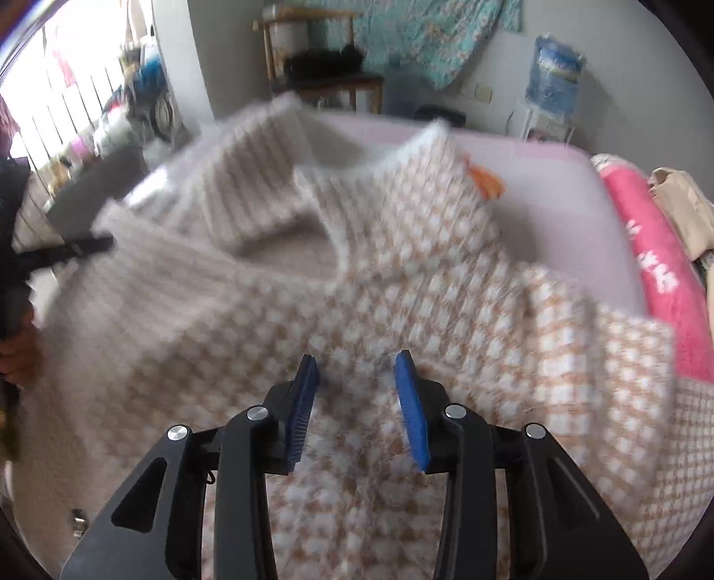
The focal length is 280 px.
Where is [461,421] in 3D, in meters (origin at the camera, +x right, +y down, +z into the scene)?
(0.032, 0.037, 0.071)

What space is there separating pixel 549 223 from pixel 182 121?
5.788 feet

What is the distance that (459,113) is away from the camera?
1.082 m

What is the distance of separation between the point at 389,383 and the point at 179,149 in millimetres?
1789

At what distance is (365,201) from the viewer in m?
0.186

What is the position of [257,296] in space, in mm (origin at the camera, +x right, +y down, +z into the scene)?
(-53, 0, 142)

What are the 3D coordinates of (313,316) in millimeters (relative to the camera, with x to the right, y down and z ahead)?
(-21, 11, 140)

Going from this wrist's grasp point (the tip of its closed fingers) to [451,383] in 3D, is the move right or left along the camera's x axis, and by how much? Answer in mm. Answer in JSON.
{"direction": "right", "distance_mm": 45}

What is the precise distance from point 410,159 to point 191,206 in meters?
0.185

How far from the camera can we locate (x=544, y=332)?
12.3cm

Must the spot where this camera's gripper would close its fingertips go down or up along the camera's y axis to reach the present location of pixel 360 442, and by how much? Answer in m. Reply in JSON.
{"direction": "down", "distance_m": 0.030}

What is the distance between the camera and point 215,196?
0.645ft

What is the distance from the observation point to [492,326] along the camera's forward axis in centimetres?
13.4

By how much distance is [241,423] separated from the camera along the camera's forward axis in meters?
0.070

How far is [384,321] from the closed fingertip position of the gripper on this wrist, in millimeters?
30

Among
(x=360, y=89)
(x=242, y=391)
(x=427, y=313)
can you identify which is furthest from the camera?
(x=360, y=89)

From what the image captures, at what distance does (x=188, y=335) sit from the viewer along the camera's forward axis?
0.125 meters

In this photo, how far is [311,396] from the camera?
0.337 feet

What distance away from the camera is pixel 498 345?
0.130 metres

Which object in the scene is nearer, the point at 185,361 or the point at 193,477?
the point at 193,477

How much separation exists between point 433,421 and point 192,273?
162 mm

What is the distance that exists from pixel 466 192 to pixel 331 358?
0.129 metres

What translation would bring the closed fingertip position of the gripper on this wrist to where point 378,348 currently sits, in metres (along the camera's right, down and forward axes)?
(0.010, -0.010, 0.005)

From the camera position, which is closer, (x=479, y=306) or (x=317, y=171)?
(x=479, y=306)

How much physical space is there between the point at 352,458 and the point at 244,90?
1.668 meters

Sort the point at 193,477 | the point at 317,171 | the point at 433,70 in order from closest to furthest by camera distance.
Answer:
the point at 193,477 < the point at 317,171 < the point at 433,70

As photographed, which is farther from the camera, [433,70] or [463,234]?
[433,70]
